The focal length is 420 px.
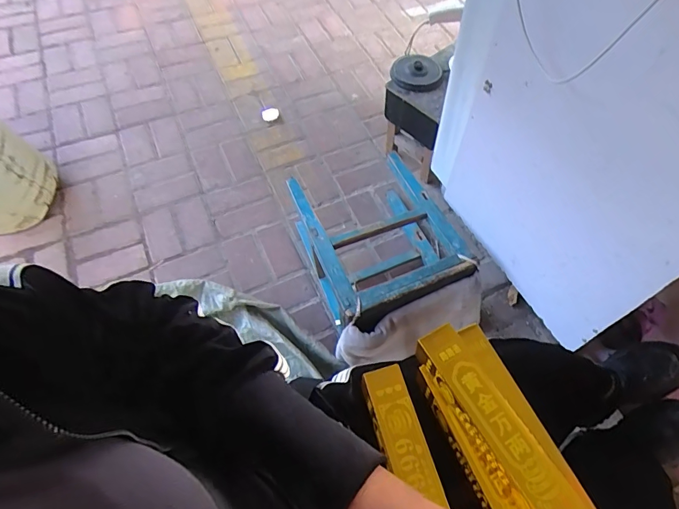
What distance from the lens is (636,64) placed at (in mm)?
541

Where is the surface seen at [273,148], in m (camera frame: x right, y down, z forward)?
(-0.232, -0.381, 1.553)

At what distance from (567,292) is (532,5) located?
0.56 meters

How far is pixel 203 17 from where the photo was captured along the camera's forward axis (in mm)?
1813

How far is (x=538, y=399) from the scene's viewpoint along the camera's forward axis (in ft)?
2.73

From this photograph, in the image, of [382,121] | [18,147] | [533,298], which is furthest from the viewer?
[382,121]

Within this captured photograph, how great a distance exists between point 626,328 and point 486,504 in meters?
0.77

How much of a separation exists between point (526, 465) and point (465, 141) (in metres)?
0.79

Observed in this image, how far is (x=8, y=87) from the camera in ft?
5.32

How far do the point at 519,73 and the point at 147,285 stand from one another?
2.319 feet

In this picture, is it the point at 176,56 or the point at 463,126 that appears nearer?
the point at 463,126

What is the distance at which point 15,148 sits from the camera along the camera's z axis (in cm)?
124.1

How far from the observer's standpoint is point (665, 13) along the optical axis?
481 millimetres

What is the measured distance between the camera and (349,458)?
0.30m

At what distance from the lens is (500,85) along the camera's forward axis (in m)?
0.82

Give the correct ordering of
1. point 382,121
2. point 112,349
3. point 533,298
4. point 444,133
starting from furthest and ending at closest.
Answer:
point 382,121
point 444,133
point 533,298
point 112,349

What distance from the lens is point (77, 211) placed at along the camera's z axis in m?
1.36

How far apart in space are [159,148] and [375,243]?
2.621 feet

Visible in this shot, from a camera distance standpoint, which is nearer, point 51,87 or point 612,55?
point 612,55

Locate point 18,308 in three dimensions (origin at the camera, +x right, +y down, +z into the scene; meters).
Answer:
(-0.187, 0.032, 0.270)

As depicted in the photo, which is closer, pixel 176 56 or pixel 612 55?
pixel 612 55

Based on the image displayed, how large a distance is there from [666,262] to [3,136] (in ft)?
5.06

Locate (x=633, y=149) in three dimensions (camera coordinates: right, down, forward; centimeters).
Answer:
(45.4, -16.1, 60.5)
